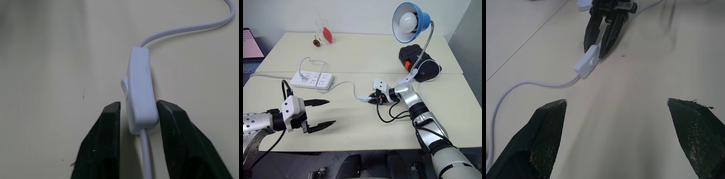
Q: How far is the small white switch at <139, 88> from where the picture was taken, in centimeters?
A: approx. 9.4 centimetres
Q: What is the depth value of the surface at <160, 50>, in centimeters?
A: approx. 14.8 centimetres
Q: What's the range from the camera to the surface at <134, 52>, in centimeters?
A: approx. 11.1 centimetres
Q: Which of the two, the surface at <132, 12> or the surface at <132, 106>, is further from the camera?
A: the surface at <132, 12>
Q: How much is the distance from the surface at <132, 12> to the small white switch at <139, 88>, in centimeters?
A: approx. 12.3 centimetres
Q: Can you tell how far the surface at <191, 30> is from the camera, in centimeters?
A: approx. 16.2 centimetres
